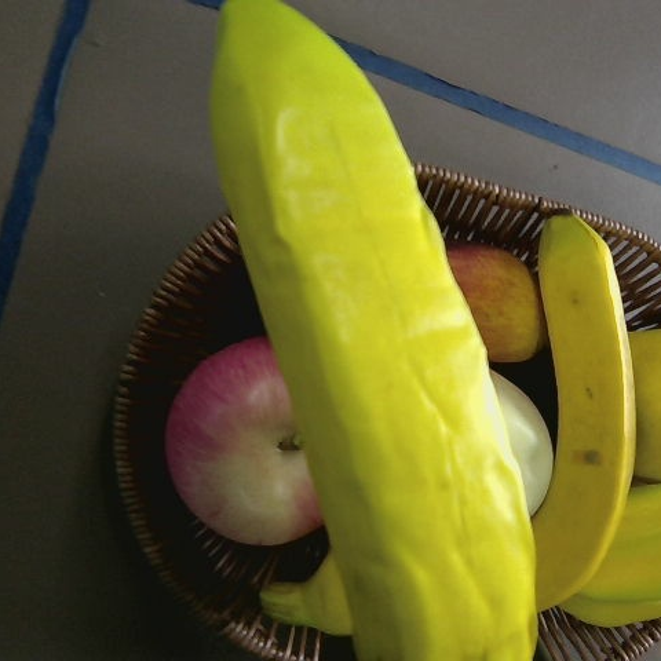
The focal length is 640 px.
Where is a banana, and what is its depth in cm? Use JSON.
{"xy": [574, 522], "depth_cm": 24.8}
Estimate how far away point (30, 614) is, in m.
0.307
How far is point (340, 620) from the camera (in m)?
0.232
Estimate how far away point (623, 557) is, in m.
0.261
